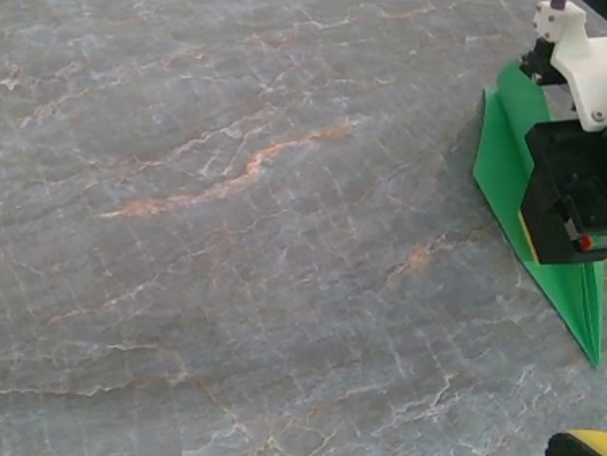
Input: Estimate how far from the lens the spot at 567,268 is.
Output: About 398 mm from the camera.
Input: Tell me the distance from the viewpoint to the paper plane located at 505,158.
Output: 442 mm.
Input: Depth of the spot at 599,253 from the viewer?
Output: 324 mm, roughly.
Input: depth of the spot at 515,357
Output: 369 mm, roughly.
